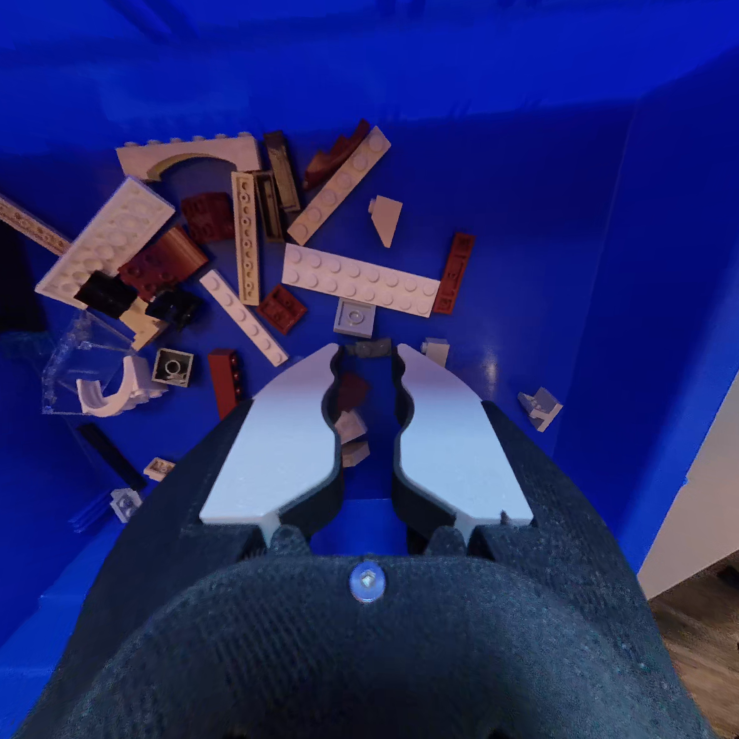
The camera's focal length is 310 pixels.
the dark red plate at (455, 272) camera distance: 12.6 cm
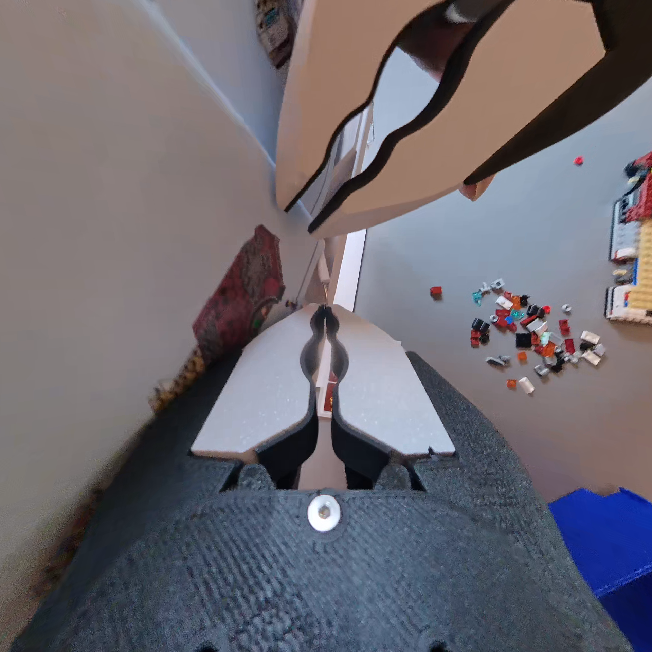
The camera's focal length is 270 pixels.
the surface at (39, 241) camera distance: 4.4 cm
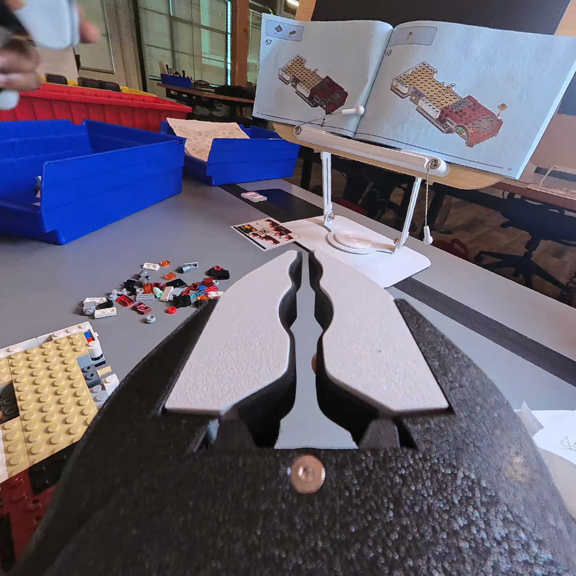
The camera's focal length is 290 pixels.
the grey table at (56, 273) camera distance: 32.8 cm
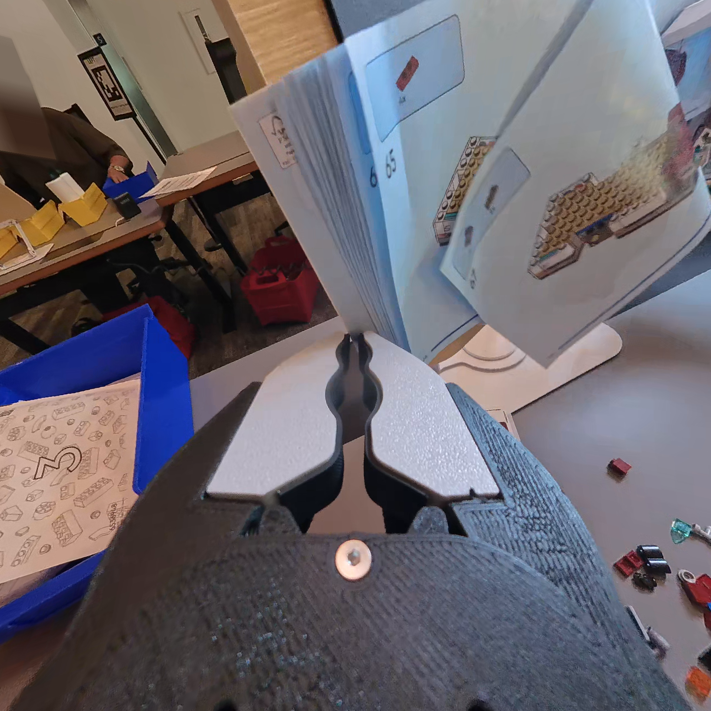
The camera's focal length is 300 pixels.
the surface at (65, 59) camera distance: 271.1 cm
